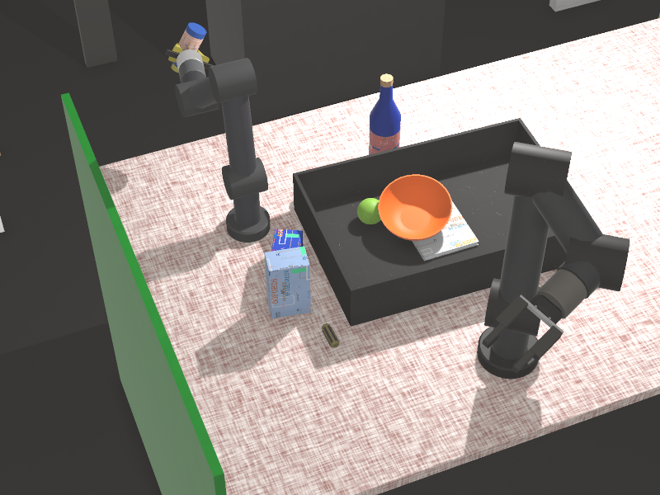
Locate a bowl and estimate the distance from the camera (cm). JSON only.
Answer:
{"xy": [415, 207], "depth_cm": 296.7}

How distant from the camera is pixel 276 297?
2.725 metres

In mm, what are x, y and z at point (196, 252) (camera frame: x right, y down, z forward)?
(-317, 11, 2920)

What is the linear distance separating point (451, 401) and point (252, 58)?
2080mm

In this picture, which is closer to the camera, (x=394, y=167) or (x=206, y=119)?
(x=394, y=167)

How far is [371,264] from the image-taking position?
9.467ft

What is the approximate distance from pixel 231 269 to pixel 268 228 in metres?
0.146

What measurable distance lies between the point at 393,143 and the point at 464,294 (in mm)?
432

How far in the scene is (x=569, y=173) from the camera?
310.3 centimetres

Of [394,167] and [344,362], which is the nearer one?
[344,362]

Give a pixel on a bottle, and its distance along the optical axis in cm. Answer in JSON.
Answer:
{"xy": [384, 120], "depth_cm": 294.5}

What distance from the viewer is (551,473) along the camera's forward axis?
3515 mm

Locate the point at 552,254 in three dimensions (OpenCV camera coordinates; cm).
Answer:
(51.3, 1.6, 283.1)

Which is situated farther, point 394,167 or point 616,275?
point 394,167

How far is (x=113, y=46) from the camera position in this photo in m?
4.791

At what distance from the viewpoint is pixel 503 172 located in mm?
3102

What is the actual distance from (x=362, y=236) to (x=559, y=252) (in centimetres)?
46.8

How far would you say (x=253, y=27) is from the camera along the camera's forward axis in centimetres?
426.6

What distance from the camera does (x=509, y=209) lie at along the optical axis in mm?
3009
